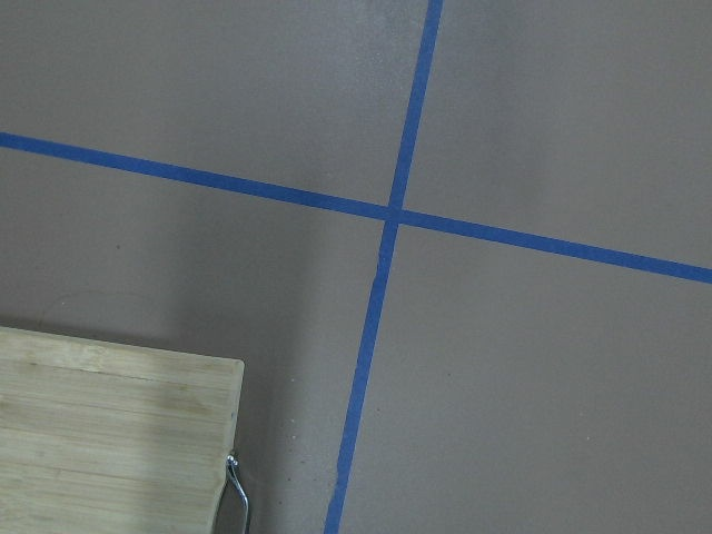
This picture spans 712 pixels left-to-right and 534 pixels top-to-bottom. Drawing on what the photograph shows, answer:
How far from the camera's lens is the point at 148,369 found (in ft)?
1.135

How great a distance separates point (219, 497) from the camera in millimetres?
345

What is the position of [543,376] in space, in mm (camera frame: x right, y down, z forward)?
(133, 79, 365)

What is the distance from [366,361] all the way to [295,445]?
78mm

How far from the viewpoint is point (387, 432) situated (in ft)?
1.193

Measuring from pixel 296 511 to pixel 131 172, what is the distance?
0.876 ft

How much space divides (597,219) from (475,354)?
0.427 feet

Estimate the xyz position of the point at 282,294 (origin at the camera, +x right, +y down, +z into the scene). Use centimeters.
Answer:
(-5.3, 2.1, 36.5)

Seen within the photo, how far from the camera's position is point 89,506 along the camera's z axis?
0.342 m

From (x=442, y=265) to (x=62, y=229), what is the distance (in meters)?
0.271

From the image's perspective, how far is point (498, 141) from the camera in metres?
0.367

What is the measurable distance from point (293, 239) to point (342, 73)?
12.4 centimetres

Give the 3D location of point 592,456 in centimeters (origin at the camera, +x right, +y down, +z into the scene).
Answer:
(16.8, 13.6, 36.4)

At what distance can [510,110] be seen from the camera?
36.8 cm

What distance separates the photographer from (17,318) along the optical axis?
1.191 ft

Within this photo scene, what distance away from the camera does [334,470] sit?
363 mm

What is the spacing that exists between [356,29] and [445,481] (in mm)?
328

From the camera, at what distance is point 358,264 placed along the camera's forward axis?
36.5 centimetres
